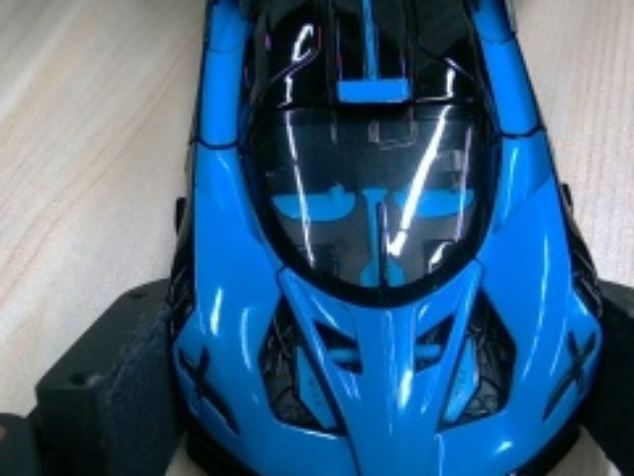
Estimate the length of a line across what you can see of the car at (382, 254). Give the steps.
Physical size ≈ 6.2 cm
Endpoints: (180, 234), (596, 276)
Size in pixels = √((596 - 180)² + (276 - 234)²) = 418 px
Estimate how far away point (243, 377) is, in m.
0.076
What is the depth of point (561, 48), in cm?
14.6
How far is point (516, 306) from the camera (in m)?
0.079
